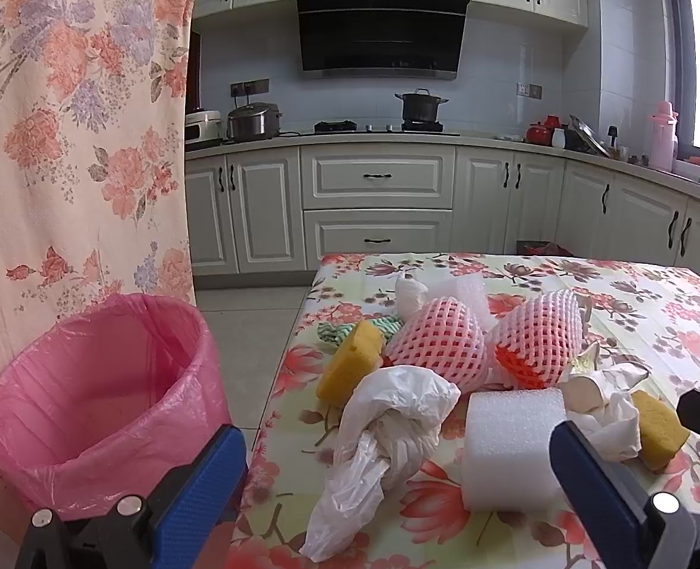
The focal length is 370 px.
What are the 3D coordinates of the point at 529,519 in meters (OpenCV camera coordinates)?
(0.112, 0.150, 0.180)

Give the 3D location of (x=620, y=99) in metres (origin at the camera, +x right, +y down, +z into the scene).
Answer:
(1.439, -1.101, 1.451)

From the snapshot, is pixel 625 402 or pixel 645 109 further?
pixel 645 109

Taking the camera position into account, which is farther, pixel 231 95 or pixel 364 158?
pixel 231 95

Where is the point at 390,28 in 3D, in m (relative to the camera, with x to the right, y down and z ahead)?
(0.167, -1.417, 1.662)

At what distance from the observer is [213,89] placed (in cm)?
204.8

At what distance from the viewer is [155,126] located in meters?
0.543

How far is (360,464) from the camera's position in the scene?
186 millimetres

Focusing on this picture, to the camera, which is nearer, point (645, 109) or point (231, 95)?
point (645, 109)

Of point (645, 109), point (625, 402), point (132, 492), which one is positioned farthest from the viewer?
point (645, 109)

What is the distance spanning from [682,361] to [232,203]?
73.60 inches

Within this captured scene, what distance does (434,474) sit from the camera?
226 mm

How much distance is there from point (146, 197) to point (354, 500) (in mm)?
574

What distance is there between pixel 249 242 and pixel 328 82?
1.066 meters

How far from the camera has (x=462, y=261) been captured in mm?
578

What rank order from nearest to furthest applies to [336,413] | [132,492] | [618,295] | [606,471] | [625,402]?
[606,471] < [132,492] < [625,402] < [336,413] < [618,295]

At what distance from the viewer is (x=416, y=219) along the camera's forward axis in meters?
1.769

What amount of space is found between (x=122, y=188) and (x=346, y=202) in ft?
4.423

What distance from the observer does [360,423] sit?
20.9 centimetres

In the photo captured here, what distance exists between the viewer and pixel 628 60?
1.346 m

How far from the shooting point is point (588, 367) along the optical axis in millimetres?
259

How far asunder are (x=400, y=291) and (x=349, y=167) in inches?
56.43

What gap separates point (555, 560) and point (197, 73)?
2.672 m
